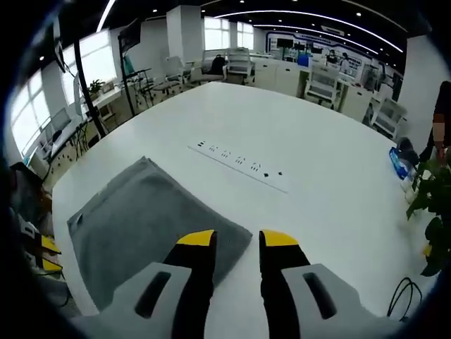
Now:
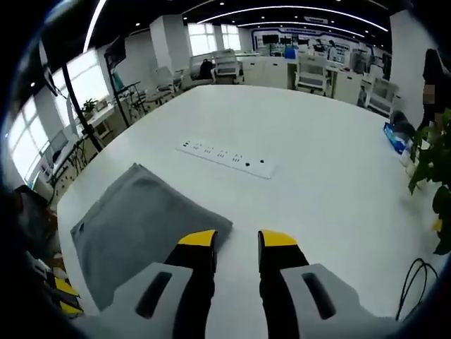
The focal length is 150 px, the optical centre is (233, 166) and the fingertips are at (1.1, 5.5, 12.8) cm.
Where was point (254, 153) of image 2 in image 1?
[269, 163]
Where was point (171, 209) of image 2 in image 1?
[184, 211]
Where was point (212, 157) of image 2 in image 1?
[229, 163]
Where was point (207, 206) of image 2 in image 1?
[222, 213]
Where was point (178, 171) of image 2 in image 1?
[192, 173]
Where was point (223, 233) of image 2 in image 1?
[241, 244]
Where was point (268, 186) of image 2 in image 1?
[280, 198]
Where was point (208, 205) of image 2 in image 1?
[224, 212]
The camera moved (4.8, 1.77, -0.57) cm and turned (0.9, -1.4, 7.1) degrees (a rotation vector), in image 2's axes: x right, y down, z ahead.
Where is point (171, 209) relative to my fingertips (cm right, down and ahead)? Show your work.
Match in image 1: (184, 211)
Lens distortion: too large to triangulate
Estimated depth ≈ 26.9 cm
Right of the camera ≈ -12.1 cm
Down from the camera ≈ 8.5 cm
From the fingertips = (right, down, depth) − fingertips = (-12.1, 8.5, 26.9) − (1.1, 5.5, 12.8) = (-13.2, 3.0, 14.1) cm
Between the fingers? no
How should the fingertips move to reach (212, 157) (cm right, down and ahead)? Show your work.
Match in image 1: (229, 163)
Lens distortion: small
Corrected for the turn = (229, 163) rotated by (-0.9, 1.4, -7.1) degrees = (232, 166)
Shift in x = 232 − 212 = 20 px
Pixels from centre = 232 − 233 = -1 px
Depth = (focal length × move right − pixels from centre × move ahead) ÷ shift = (150 × 4.8 − (-1) × (-0.57)) ÷ 20 = (720 − 0.57) ÷ 20 = 719.43 ÷ 20 = 36.0 cm
Right of the camera ≈ -5.0 cm
Down from the camera ≈ -2.0 cm
From the fingertips = (right, down, depth) − fingertips = (-5.0, -2.0, 36.0) − (1.1, 5.5, 12.8) = (-6.1, -7.5, 23.2) cm
Between the fingers? no
